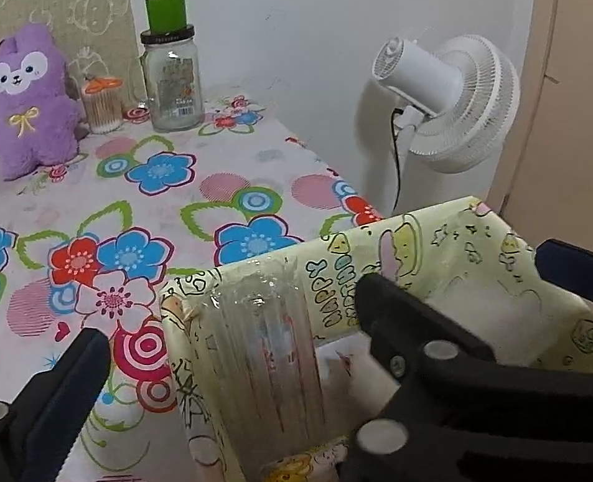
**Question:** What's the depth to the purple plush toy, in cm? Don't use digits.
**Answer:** Thirty-eight centimetres.

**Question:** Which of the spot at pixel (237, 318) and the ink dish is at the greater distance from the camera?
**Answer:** Not in this picture.

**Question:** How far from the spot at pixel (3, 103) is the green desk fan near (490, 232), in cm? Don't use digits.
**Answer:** Not in view.

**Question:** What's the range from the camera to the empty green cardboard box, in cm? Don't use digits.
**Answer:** No empty green cardboard box in view.

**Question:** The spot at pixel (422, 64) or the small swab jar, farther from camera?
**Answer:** The spot at pixel (422, 64).

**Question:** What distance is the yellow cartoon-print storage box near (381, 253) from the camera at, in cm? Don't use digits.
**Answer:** Twenty-one centimetres.

